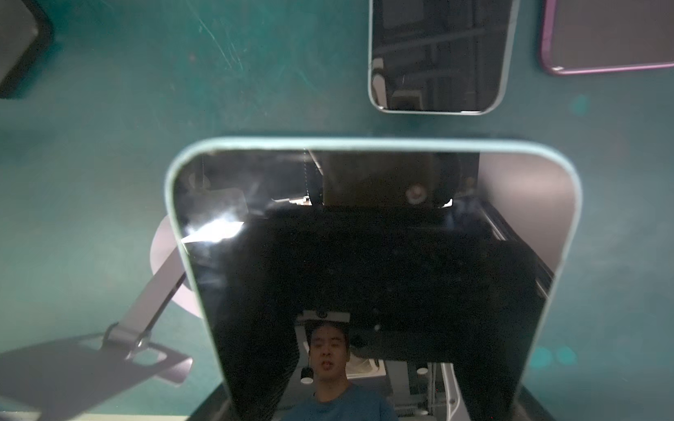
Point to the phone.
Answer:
[371, 249]

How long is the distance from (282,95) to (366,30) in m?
0.058

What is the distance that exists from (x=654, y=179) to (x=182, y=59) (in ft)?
0.914

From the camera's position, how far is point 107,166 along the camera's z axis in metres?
0.209

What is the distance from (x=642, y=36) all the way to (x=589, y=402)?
220 millimetres

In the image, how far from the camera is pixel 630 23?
0.370 feet

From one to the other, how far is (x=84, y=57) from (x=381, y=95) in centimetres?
18.6

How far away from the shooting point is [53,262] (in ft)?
0.805

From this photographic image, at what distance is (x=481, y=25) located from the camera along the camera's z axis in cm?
13.1

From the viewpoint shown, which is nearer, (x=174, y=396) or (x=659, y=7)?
(x=659, y=7)

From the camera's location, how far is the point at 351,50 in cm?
15.2

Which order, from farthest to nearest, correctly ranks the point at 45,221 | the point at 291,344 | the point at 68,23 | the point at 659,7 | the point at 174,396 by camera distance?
the point at 174,396
the point at 45,221
the point at 68,23
the point at 659,7
the point at 291,344

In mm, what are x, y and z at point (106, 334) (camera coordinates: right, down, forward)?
(-120, 62, 162)

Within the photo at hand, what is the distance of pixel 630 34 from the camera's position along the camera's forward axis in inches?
4.48

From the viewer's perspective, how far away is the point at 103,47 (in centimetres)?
18.5

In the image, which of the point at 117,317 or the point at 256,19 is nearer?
the point at 256,19

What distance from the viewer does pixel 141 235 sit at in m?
0.220

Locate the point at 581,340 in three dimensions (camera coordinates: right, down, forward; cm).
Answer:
(16.4, 8.2, 16.6)
